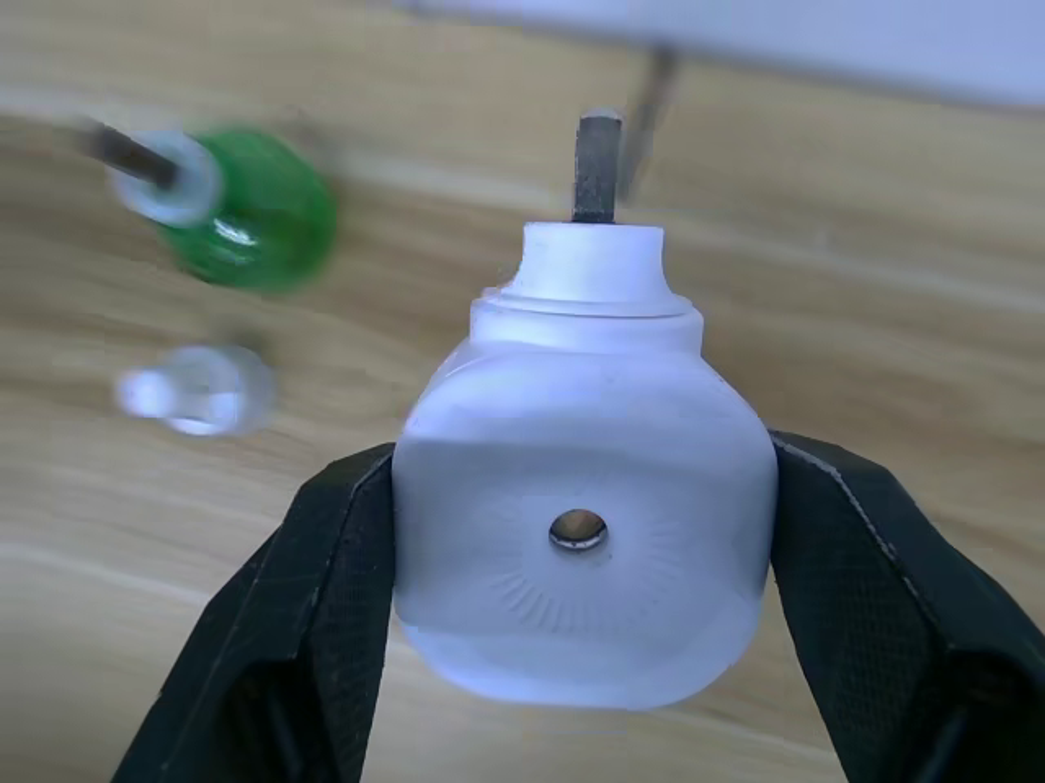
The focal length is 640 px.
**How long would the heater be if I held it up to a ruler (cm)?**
9.0

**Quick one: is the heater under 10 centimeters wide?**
yes

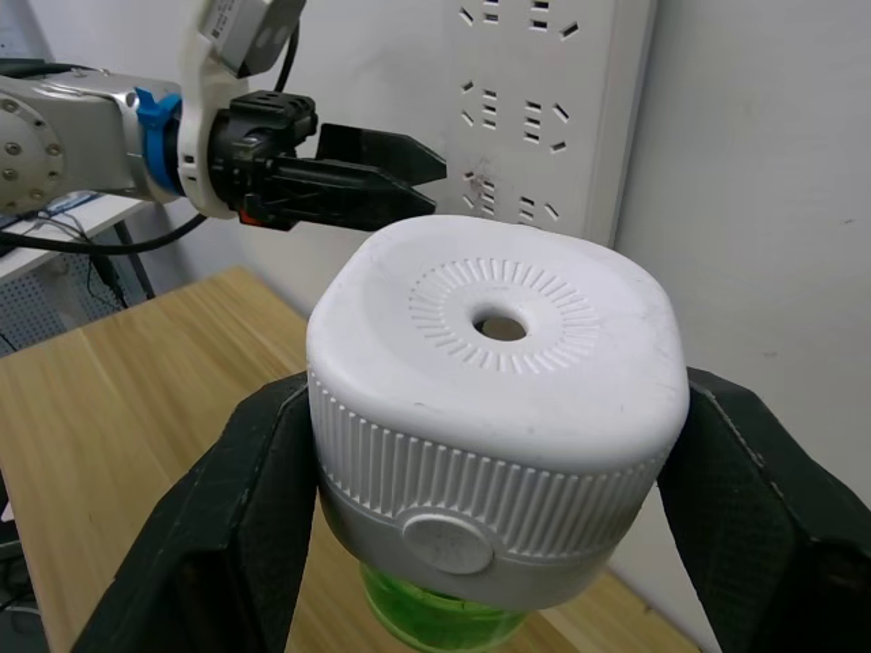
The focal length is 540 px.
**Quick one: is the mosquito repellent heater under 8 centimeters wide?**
yes

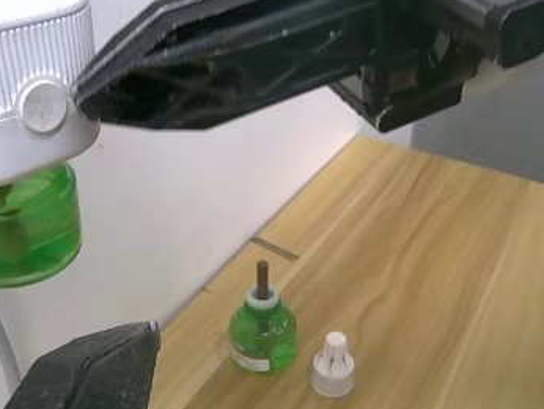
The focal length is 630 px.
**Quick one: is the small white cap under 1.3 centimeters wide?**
no

